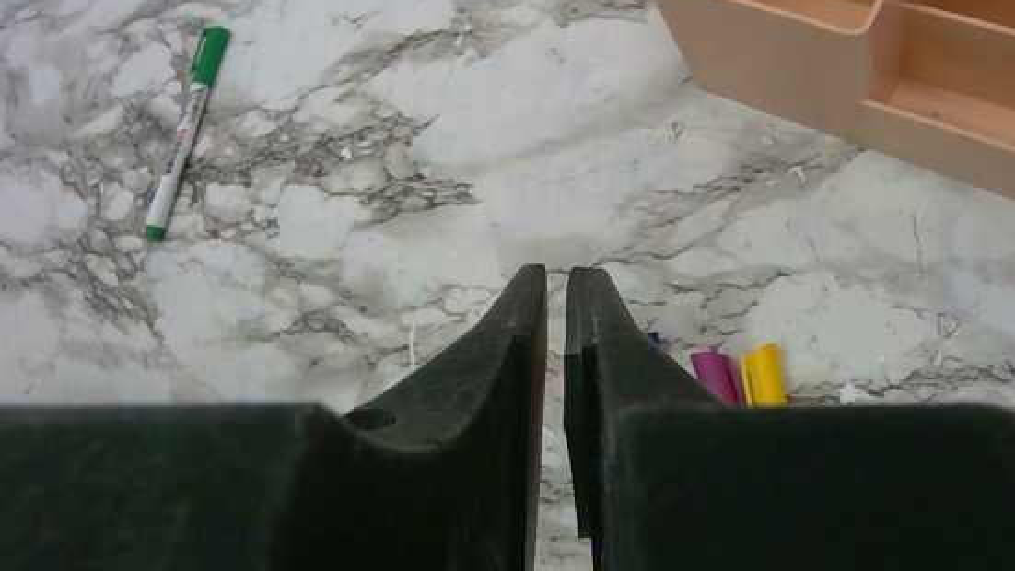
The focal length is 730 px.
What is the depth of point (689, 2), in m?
0.256
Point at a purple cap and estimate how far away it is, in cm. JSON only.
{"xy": [719, 372], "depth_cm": 27.8}
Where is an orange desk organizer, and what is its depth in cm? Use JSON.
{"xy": [968, 21], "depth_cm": 23.6}
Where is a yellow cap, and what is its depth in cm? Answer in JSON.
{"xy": [763, 380], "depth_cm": 26.9}
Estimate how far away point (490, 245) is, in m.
0.343
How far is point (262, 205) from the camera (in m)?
0.404
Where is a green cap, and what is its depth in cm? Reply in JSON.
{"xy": [214, 39], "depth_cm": 45.8}
